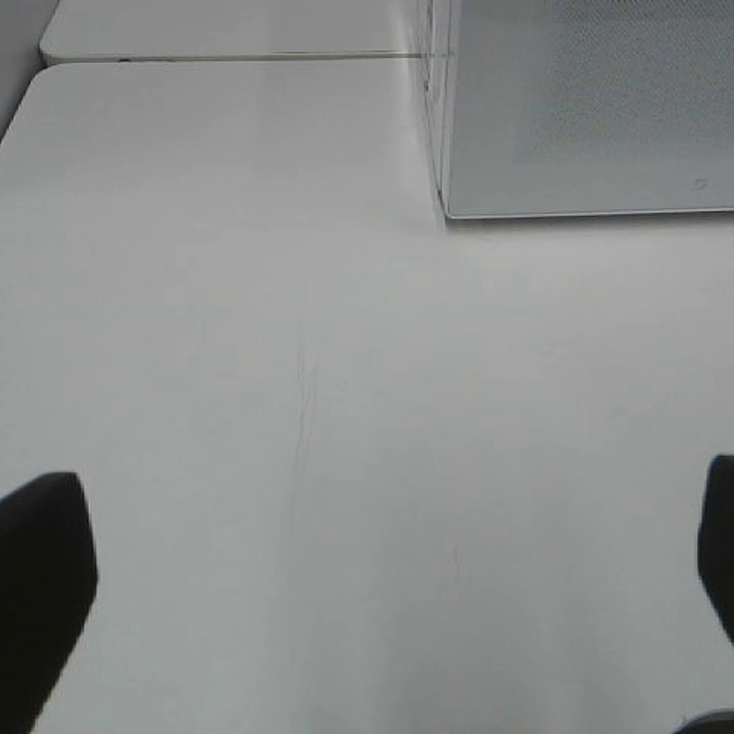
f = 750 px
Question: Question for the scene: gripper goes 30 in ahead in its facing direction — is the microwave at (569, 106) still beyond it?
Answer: No

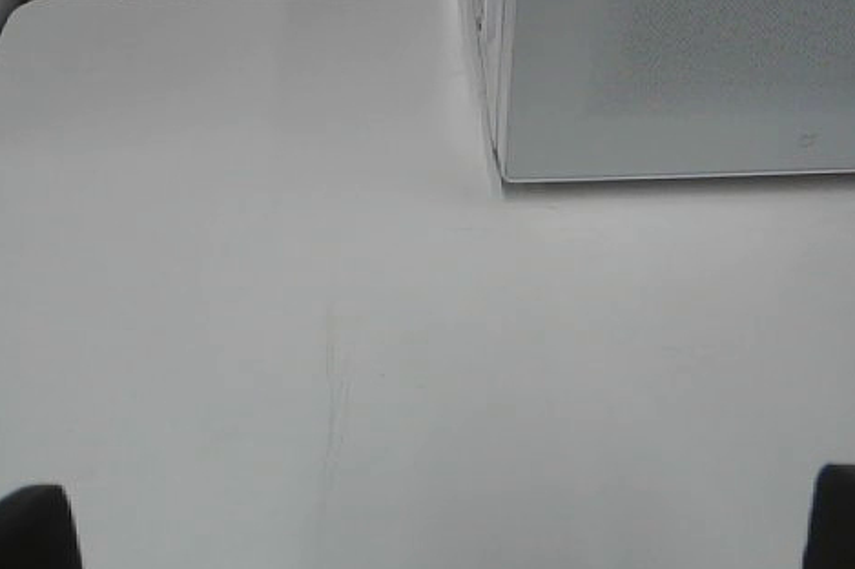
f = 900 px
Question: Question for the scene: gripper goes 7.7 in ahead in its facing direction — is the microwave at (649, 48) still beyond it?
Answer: Yes

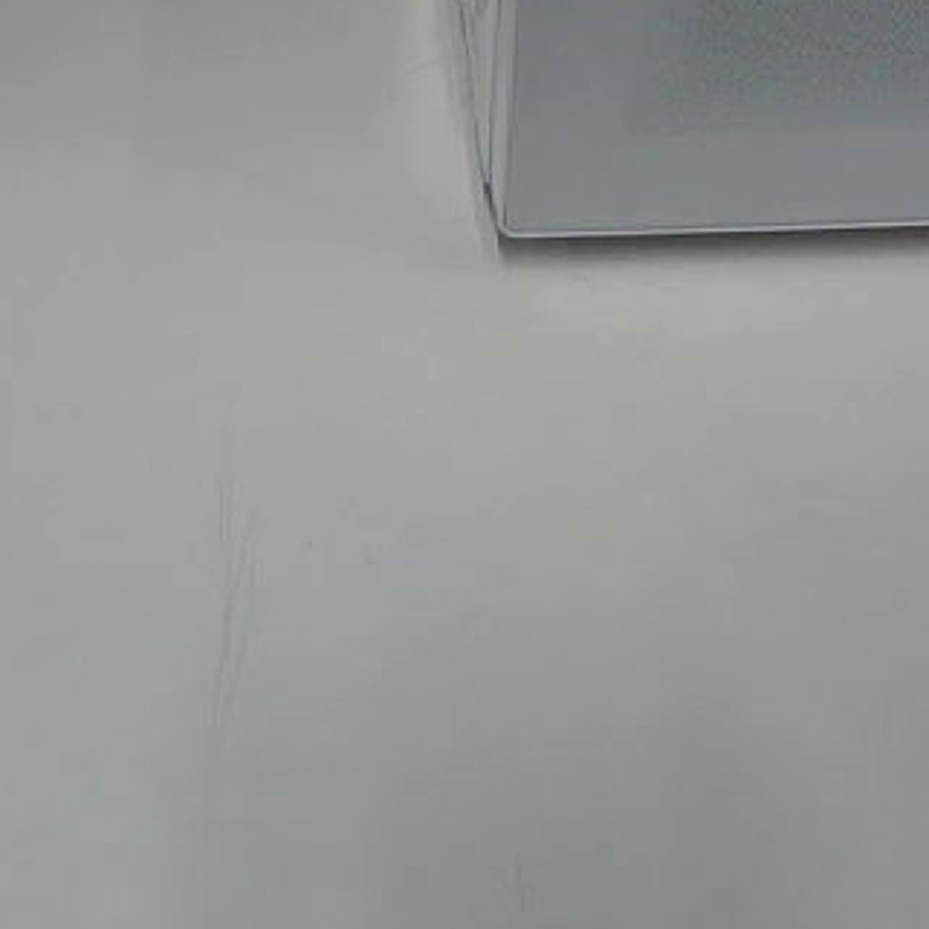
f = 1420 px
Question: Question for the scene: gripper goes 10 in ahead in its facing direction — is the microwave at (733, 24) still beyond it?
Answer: Yes

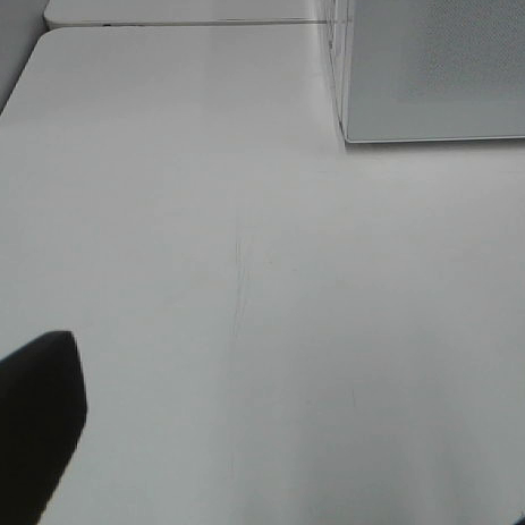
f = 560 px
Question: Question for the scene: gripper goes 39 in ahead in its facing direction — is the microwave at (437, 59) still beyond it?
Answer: No

